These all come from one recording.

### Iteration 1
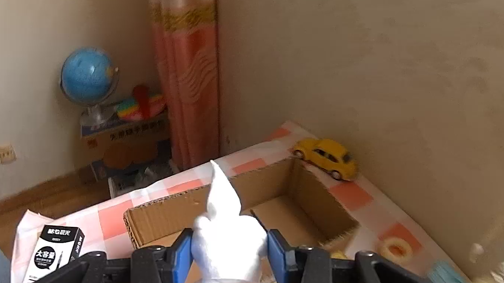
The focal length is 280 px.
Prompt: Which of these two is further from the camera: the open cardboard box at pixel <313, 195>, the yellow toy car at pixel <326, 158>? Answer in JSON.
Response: {"result": "yellow toy car"}


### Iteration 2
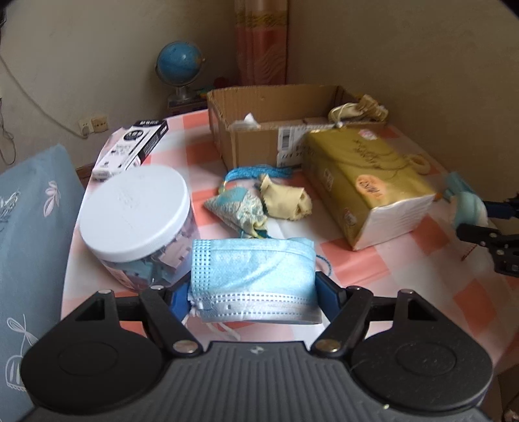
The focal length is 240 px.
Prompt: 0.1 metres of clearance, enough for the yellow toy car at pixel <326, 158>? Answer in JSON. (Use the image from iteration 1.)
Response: {"result": true}

